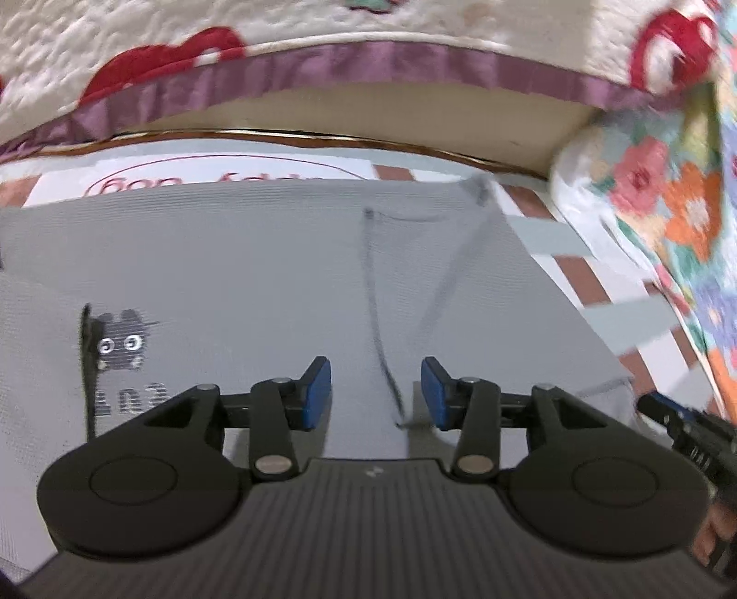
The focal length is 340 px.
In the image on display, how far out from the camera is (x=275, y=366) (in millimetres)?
182

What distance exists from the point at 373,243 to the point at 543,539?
24.4cm

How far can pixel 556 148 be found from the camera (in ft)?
1.463

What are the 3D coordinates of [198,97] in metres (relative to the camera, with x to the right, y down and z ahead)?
(-0.173, -0.189, 0.273)

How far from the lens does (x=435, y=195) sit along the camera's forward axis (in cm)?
32.4

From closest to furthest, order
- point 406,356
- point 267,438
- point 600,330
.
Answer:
1. point 267,438
2. point 406,356
3. point 600,330

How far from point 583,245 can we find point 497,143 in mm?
181

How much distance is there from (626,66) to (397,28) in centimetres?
31.8

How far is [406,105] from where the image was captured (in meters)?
0.345

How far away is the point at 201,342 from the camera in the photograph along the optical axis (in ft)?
0.574

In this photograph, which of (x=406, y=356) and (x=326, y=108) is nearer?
(x=406, y=356)

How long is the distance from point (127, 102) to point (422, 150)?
34.8cm

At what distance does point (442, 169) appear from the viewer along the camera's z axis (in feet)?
1.272

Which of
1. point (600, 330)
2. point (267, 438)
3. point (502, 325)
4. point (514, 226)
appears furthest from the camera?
point (514, 226)

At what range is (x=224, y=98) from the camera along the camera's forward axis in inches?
11.20

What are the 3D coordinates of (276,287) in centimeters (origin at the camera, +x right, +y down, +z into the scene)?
(-6.1, 0.0, 21.5)

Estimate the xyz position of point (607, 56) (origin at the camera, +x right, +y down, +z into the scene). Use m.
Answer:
(0.305, -0.297, 0.286)

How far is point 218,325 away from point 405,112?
0.306 metres

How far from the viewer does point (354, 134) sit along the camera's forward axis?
1.202 ft

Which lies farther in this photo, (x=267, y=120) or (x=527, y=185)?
(x=527, y=185)

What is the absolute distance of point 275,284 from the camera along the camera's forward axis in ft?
0.709

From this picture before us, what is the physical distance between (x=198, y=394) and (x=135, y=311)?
4.74 inches

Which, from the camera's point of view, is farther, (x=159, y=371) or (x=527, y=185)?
(x=527, y=185)
